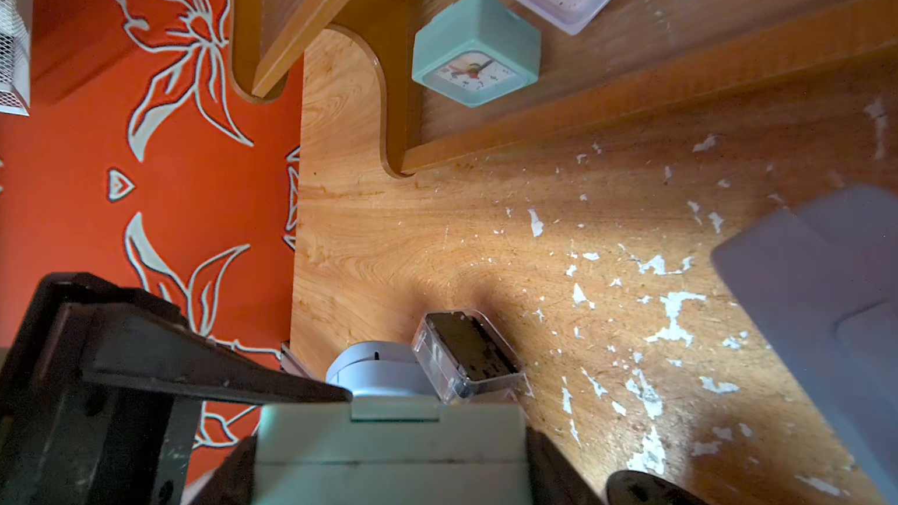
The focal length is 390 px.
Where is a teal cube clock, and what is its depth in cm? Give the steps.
Pixel: (477, 48)
Endpoints: (430, 21), (520, 88)
Span in pixels = √((520 − 430)² + (88 − 21)²) = 112 px
True span ≈ 6.9 cm
Distance = focal length × true span ÷ span in pixels = 390 × 6.9 ÷ 112 = 24.0 cm
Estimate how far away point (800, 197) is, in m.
0.162
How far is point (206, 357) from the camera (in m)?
0.121
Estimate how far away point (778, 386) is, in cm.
16.7
